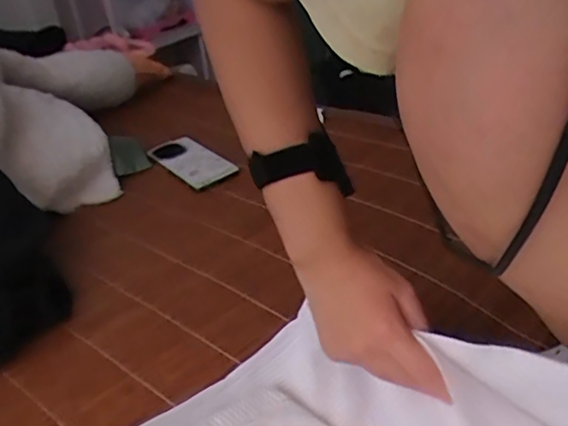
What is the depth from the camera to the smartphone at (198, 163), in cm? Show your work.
Edge pixels: (147, 152), (238, 170)
Physical size parallel to the image plane ≈ 14.0 cm
Size in the image = √((238 − 147)² + (170 − 152)²) = 93 px
Focal length ≈ 570 px
Depth = focal length × physical size / size in the image = 570 × 14.0 / 93 = 85.8 cm
